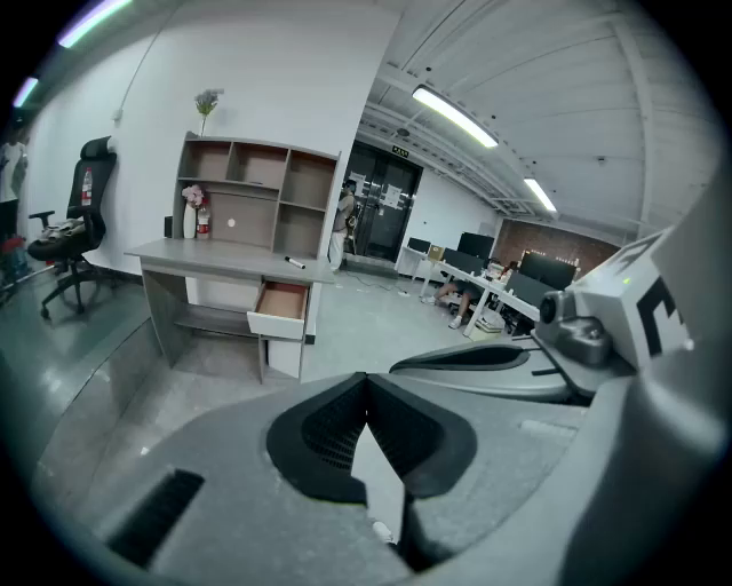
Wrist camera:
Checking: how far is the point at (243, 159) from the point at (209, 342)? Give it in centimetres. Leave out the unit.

120.1

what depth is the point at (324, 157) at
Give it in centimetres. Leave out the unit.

74.9

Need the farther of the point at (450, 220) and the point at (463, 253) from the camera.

point at (450, 220)

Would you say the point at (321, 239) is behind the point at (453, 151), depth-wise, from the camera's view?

Nope

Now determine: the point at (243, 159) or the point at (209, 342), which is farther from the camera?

point at (209, 342)

